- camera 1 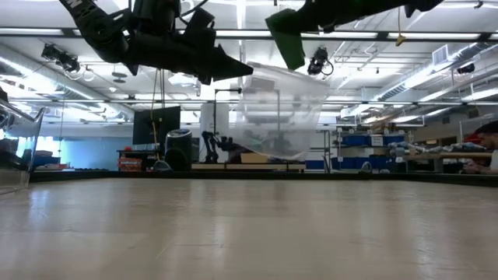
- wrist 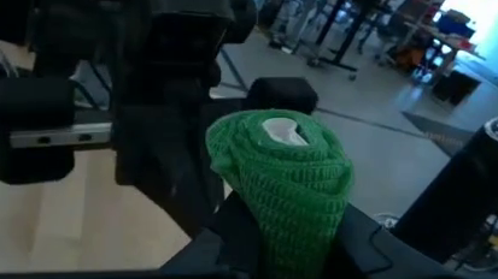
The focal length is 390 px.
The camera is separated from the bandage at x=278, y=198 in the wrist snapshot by 8cm.
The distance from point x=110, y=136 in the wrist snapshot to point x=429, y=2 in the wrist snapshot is 589cm.
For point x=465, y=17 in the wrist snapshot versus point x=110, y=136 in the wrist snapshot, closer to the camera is point x=110, y=136 in the wrist snapshot.
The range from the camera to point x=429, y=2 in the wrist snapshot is 521cm.
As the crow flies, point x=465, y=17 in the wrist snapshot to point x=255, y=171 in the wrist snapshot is 630cm.
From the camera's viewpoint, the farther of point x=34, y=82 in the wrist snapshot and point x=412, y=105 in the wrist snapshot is point x=412, y=105 in the wrist snapshot.
